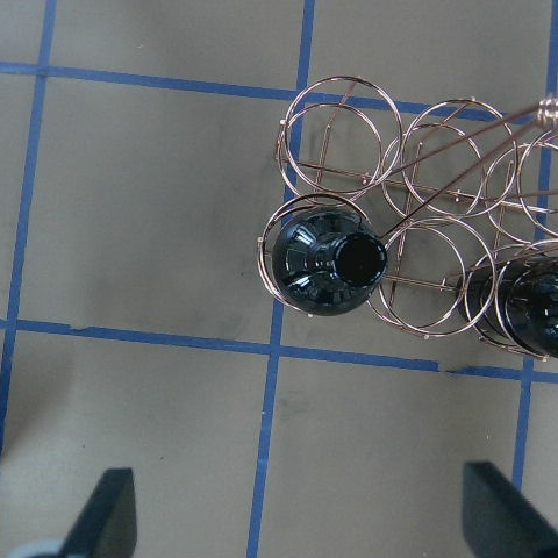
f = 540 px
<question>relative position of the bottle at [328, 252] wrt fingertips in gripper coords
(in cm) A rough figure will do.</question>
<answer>right by 2; up by 6; forward by 11</answer>
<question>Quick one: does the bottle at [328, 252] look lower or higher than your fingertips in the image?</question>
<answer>higher</answer>
